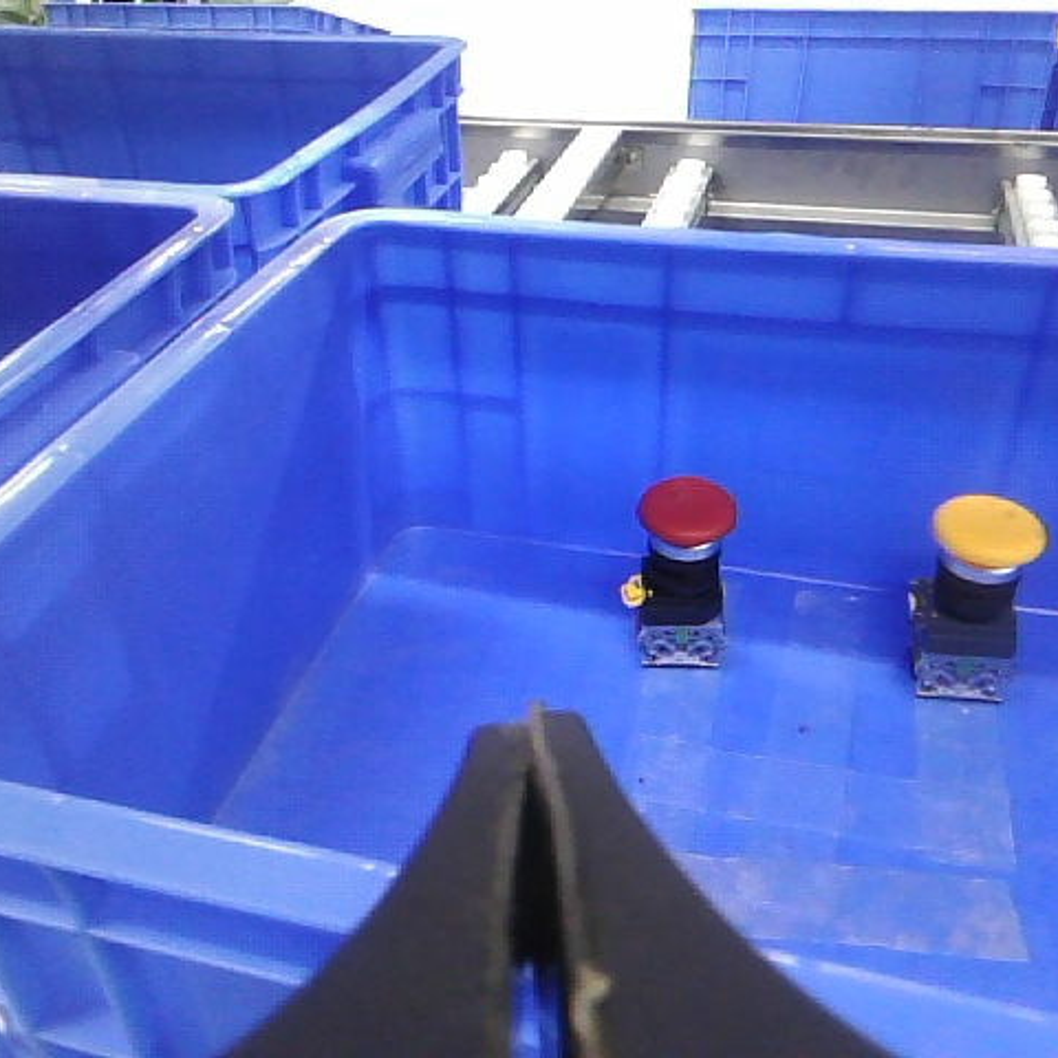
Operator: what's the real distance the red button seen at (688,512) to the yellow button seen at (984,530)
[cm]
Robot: 10.3
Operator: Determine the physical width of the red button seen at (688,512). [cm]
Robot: 3.6
